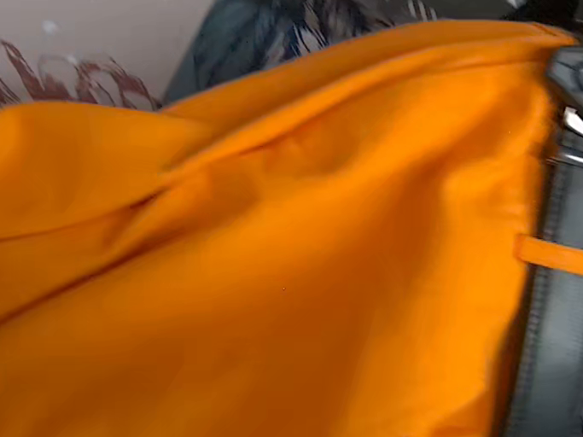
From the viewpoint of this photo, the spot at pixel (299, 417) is 24.9cm away.
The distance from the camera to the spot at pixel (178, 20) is 55.7cm.
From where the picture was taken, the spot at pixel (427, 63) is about 26.0cm away.
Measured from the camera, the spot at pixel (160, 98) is 61.5cm away.
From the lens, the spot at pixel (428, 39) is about 26.8cm away.
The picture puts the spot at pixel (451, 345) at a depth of 24.9cm.
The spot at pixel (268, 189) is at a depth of 25.8cm.
